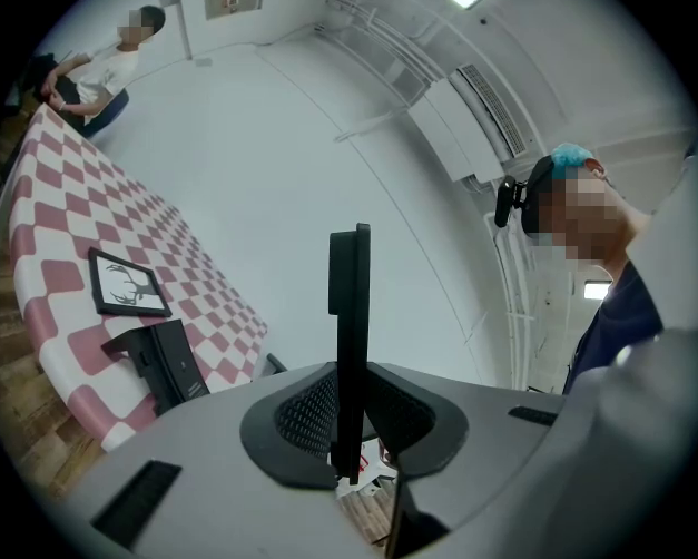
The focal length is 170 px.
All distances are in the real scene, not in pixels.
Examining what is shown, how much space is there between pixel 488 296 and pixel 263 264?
8.708 ft

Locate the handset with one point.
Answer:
[351, 315]

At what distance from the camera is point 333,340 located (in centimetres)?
115.5

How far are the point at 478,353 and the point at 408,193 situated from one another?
228.5 centimetres

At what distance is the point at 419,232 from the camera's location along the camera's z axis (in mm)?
1422

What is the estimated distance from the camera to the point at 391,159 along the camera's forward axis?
4.331ft

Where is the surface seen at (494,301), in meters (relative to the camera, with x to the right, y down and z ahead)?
(2.158, 0.326, 2.019)

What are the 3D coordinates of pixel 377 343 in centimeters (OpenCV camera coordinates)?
(23.1, 51.4, 128.7)

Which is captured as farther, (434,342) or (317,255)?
(434,342)

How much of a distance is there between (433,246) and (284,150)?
1503mm

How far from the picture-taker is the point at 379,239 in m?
1.27

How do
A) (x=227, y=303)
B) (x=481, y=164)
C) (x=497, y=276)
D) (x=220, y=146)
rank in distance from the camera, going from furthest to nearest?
(x=497, y=276) > (x=481, y=164) > (x=220, y=146) > (x=227, y=303)

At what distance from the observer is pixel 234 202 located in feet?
2.95

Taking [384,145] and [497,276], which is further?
[497,276]

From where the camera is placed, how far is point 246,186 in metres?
0.92

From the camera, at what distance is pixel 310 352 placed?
1.10 meters

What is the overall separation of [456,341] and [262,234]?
2.17 meters

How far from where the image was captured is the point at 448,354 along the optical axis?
1.63 metres
